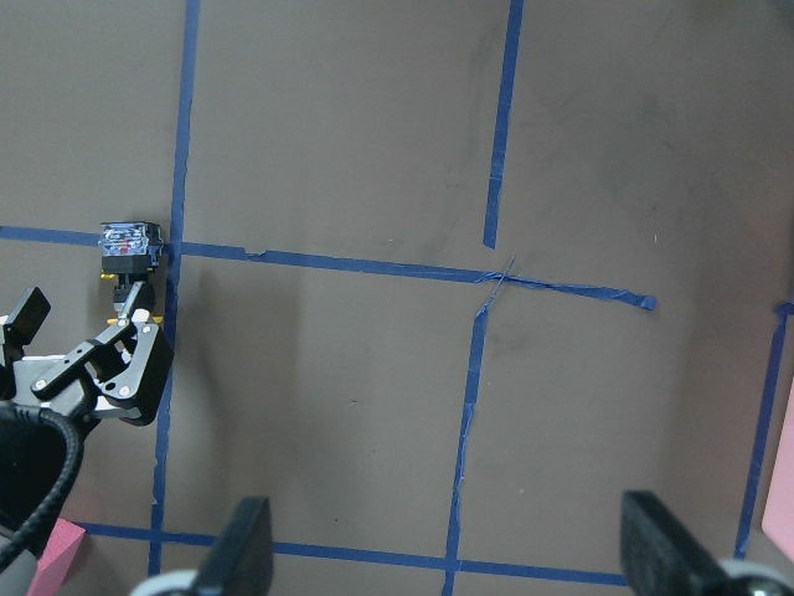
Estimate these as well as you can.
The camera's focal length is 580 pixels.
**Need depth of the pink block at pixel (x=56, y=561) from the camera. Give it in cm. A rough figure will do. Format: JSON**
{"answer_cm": 44}

